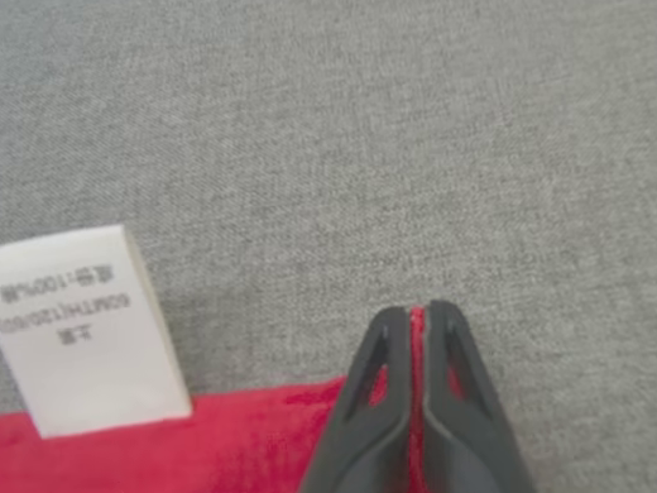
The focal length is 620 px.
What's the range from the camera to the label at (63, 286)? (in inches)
3.4 in
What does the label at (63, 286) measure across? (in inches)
1.0 in
